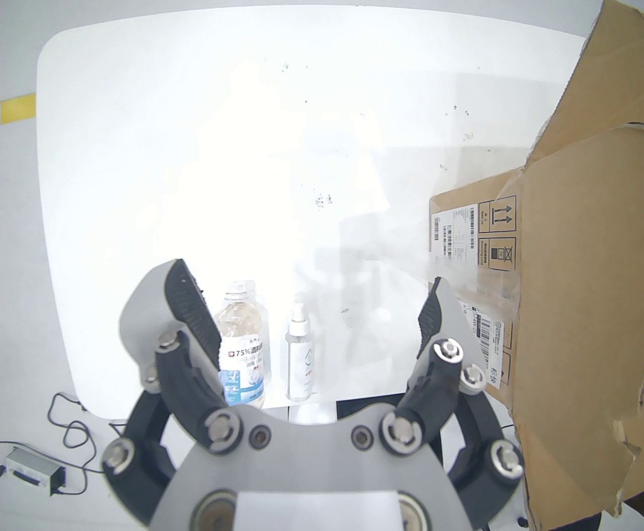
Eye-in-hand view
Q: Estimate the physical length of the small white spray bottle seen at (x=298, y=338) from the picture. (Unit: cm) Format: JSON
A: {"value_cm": 14.1}
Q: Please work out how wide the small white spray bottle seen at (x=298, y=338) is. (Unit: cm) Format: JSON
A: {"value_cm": 3.7}
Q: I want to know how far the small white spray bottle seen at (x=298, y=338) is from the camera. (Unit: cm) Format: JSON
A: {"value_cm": 33.6}
